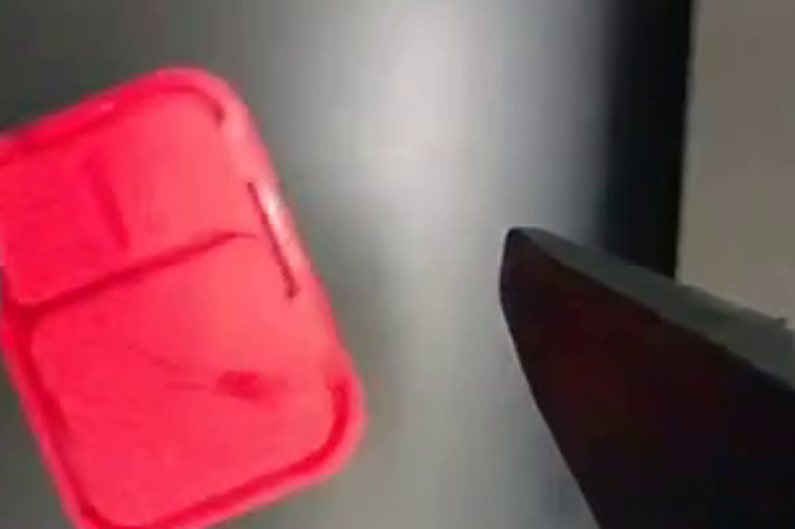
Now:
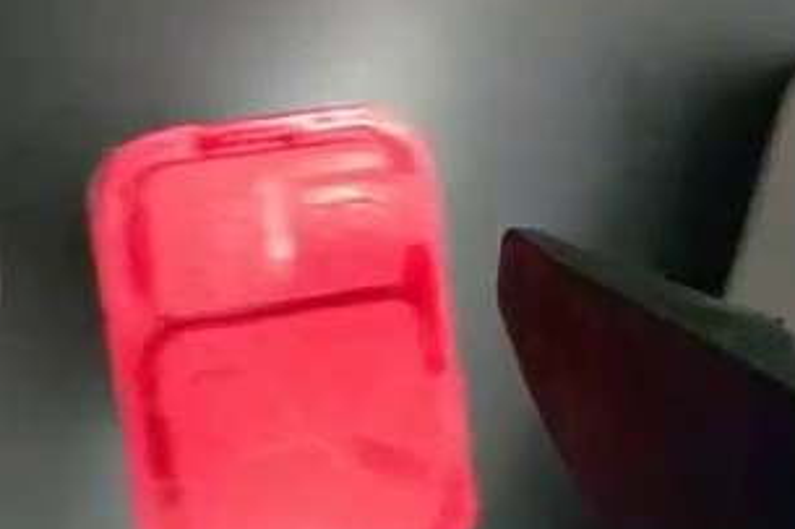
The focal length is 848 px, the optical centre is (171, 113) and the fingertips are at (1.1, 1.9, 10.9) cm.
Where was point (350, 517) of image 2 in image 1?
[241, 445]
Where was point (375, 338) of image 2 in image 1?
[227, 278]
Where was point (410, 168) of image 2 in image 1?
[222, 114]
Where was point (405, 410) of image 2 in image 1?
[271, 338]
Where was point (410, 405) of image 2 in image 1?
[275, 332]
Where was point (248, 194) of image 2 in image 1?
[76, 175]
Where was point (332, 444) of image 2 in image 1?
[208, 382]
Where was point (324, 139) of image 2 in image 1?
[138, 107]
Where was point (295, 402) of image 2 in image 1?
[165, 352]
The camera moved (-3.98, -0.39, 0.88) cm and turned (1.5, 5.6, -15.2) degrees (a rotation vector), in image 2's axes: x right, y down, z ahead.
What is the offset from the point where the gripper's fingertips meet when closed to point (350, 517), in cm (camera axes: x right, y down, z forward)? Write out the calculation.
Same point in image 1: (241, 445)
Lens distortion: small
With the camera's turn undone = (241, 445) rotated by (-1.5, -5.6, 15.2) degrees = (66, 467)
Disparity in x = 66 - 350 = -284 px
Pixels from centre = 66 - 171 = -105 px
Depth = (focal length * move right - pixels from centre * move ahead) / disparity = (848 * (-3.98) - (-105) * 0.88) / (-284) = (-3375.04 - (-92.4)) / (-284) = -3282.64 / (-284) = 11.6 cm
Right of the camera = (x - centre x) * depth / focal length = (350 - 171) * 11.6 / 848 = 2.4 cm
Down from the camera = (y - centre y) * depth / focal length = (517 - 113) * 11.6 / 848 = 5.5 cm
Offset = (right, down, depth) - fingertips = (2.4, 5.5, 11.6) - (1.1, 1.9, 10.9) = (1.3, 3.6, 0.7) cm
Would the fingertips close on that exact spot? no
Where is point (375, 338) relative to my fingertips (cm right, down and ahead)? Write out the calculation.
Same point in image 1: (227, 278)
Lens distortion: small
With the camera's turn undone = (227, 278) rotated by (-1.5, -5.6, 15.2) degrees = (97, 299)
Disparity in x = 97 - 375 = -278 px
Pixels from centre = 97 - 171 = -74 px
Depth = (focal length * move right - pixels from centre * move ahead) / disparity = (848 * (-3.98) - (-74) * 0.88) / (-278) = (-3375.04 - (-65.12)) / (-278) = -3309.92 / (-278) = 11.9 cm
Right of the camera = (x - centre x) * depth / focal length = (375 - 171) * 11.9 / 848 = 2.9 cm
Down from the camera = (y - centre y) * depth / focal length = (338 - 113) * 11.9 / 848 = 3.2 cm
Offset = (right, down, depth) - fingertips = (2.9, 3.2, 11.9) - (1.1, 1.9, 10.9) = (1.8, 1.3, 1.0) cm
Would the fingertips close on that exact spot? maybe
